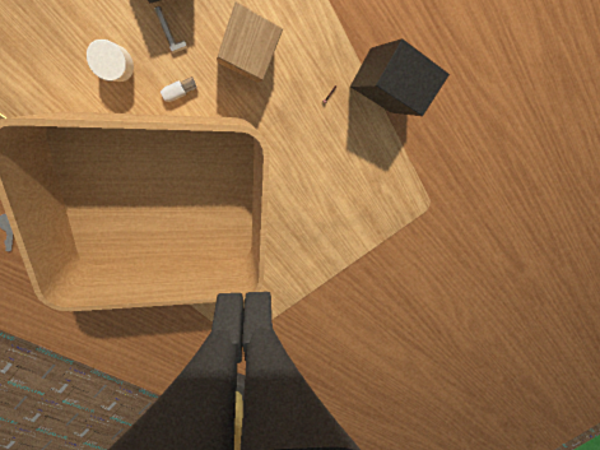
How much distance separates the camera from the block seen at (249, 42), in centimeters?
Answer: 26.6cm
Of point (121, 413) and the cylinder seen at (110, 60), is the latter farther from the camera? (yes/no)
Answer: no
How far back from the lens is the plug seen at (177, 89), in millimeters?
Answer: 295mm
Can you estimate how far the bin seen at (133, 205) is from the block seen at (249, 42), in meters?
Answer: 0.236m
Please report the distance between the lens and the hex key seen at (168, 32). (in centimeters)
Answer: 27.7cm
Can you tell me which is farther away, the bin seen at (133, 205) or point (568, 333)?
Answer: point (568, 333)
